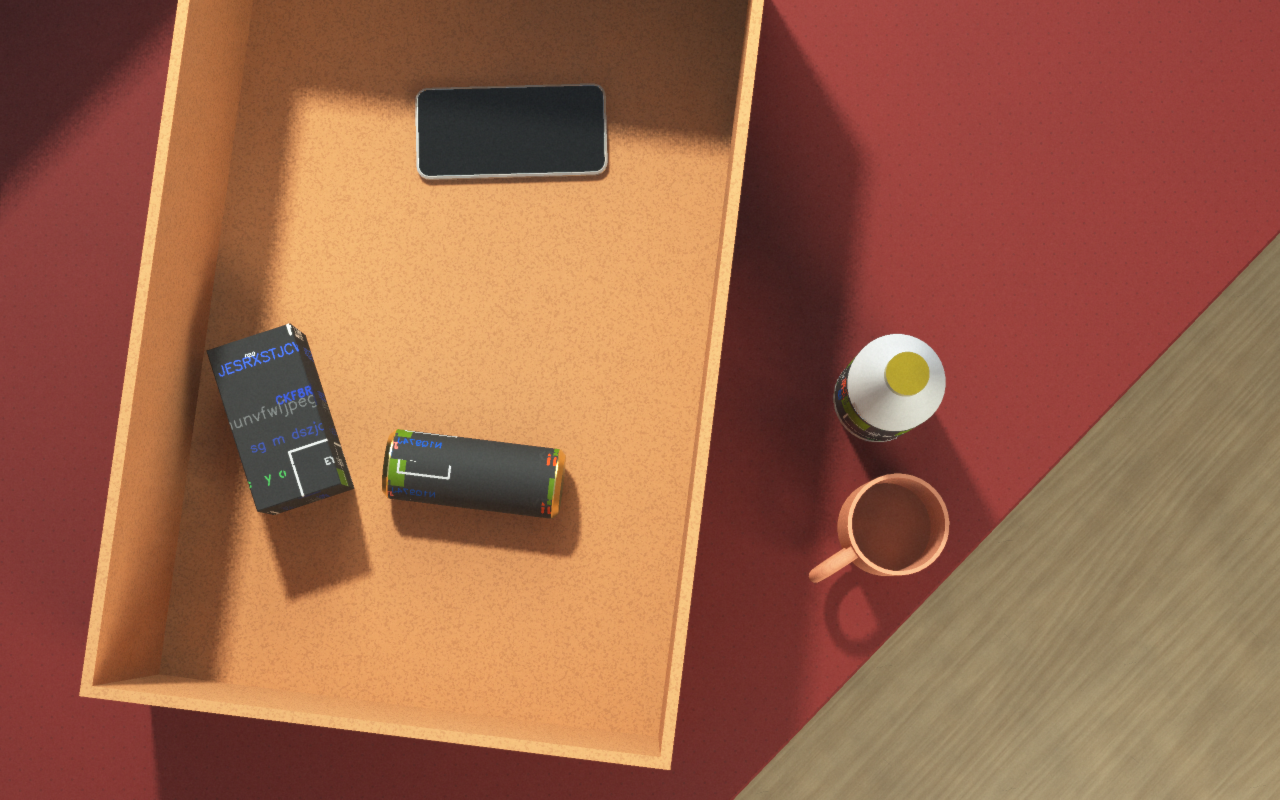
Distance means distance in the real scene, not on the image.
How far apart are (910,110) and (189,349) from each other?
0.585m

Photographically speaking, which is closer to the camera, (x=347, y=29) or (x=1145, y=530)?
(x=347, y=29)

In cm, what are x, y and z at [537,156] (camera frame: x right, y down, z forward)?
(-7.9, -18.9, 181.1)

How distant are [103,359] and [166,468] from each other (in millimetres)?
137

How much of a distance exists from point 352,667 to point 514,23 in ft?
1.690

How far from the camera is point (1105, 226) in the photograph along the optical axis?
1817 millimetres

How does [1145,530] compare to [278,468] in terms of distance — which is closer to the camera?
[278,468]

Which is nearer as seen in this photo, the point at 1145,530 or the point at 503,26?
the point at 503,26

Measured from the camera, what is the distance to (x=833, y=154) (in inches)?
71.72

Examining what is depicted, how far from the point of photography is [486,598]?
5.877ft

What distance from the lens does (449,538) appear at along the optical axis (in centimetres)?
179.5

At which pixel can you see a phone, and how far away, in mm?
(511, 131), 1812 mm

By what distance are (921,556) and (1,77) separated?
2.645 ft

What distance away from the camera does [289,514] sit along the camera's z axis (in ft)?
5.895

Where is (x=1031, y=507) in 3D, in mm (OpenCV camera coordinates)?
(439, 121, 2622)

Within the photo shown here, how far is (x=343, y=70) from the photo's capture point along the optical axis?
1825 mm

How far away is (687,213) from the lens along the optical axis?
5.955 feet

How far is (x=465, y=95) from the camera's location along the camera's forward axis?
5.954ft

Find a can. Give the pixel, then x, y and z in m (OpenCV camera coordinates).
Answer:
(473, 473), at (-0.124, 0.055, 1.746)
